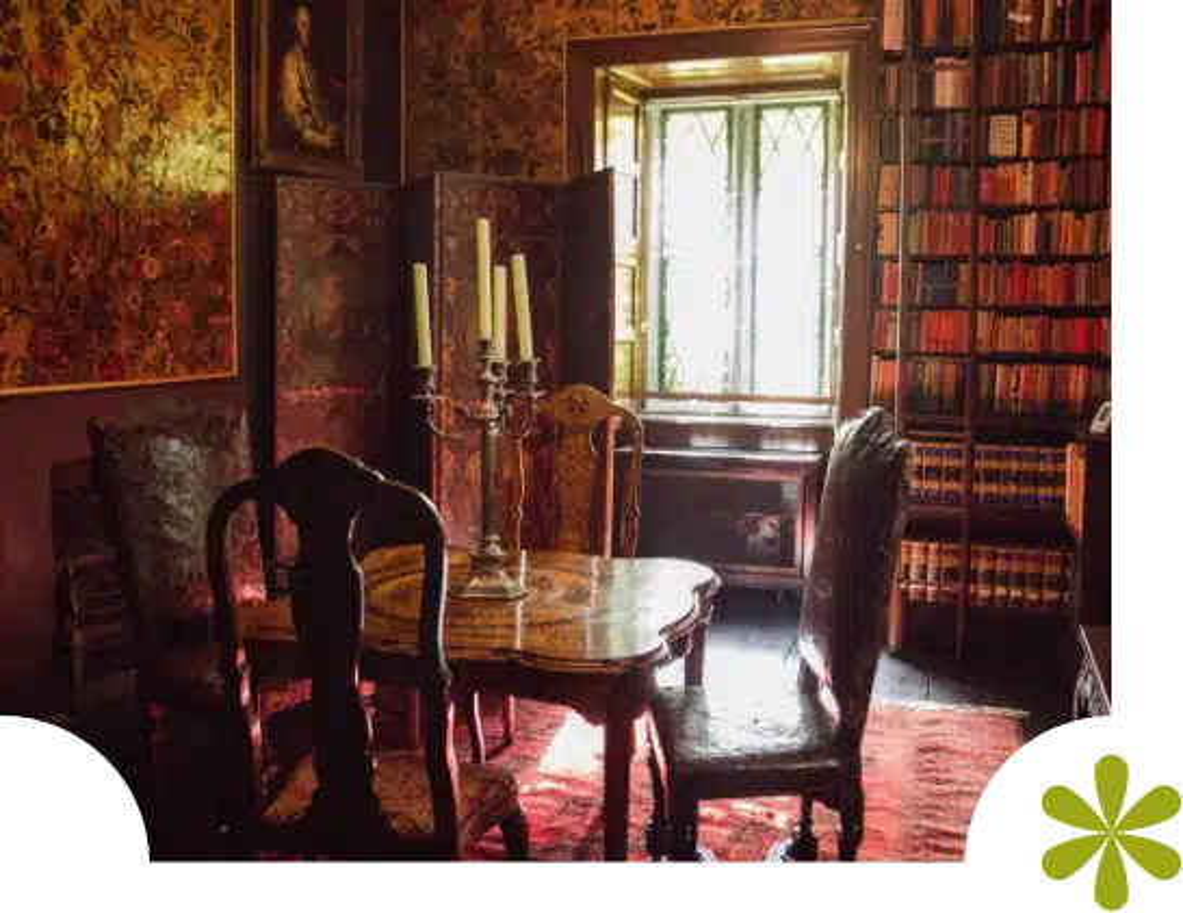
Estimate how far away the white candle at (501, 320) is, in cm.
263.3
